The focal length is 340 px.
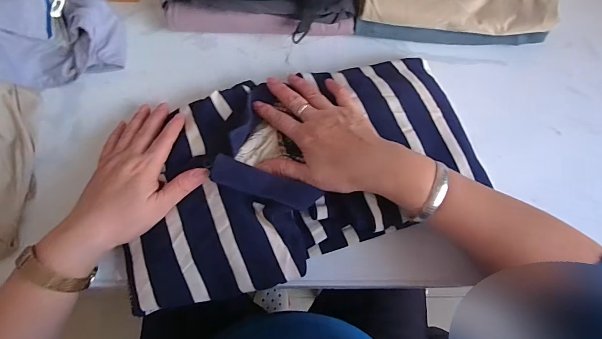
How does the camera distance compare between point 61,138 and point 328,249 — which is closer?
point 328,249

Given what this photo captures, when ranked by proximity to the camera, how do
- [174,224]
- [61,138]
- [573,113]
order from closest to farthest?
[174,224] < [61,138] < [573,113]

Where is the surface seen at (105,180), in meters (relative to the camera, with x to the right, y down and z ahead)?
(-0.187, 0.011, 0.326)

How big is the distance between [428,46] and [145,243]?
17.19 inches

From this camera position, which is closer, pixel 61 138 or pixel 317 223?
pixel 317 223

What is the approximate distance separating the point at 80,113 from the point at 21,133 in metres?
0.063

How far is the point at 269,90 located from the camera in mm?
407

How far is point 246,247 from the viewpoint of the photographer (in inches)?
12.88

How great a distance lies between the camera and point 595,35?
473 mm

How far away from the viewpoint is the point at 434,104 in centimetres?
40.3

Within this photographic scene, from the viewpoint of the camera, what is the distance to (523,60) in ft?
1.559

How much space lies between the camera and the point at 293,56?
0.458 metres

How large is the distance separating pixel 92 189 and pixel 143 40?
0.234 meters

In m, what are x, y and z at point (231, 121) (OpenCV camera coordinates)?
(-0.079, -0.055, 0.390)

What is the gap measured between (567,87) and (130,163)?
0.552 meters

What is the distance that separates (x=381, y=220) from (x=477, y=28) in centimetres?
28.7

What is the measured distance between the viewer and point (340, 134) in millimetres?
345

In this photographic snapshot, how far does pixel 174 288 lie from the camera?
321 millimetres

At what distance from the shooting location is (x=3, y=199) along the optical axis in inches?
14.07

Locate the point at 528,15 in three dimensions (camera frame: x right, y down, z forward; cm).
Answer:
(28.8, -19.5, 43.0)

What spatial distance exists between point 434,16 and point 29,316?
52.1 centimetres

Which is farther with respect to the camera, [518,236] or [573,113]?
[573,113]

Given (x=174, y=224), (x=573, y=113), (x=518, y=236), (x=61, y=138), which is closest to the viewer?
(x=518, y=236)
